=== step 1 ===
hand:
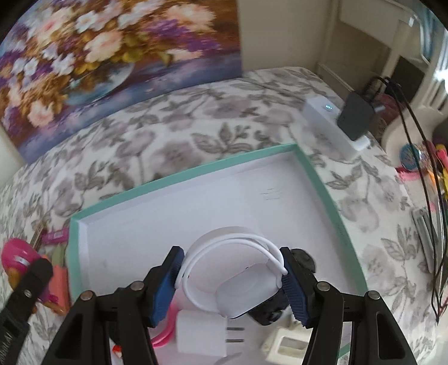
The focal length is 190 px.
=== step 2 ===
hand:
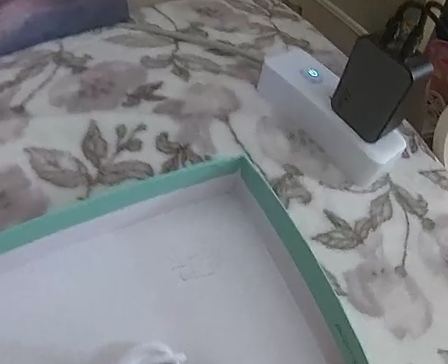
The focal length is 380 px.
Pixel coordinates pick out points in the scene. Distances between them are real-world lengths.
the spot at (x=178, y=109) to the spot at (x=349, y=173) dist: 13 centimeters
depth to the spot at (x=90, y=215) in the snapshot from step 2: 19 centimeters
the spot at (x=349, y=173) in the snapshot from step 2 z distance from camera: 27 centimeters
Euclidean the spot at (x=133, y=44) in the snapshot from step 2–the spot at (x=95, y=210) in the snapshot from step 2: 20 centimeters
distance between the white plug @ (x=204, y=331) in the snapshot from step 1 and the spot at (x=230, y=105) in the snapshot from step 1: 31 centimeters
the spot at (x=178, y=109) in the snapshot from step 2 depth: 28 centimeters
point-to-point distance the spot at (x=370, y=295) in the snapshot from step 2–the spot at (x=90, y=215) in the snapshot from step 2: 17 centimeters
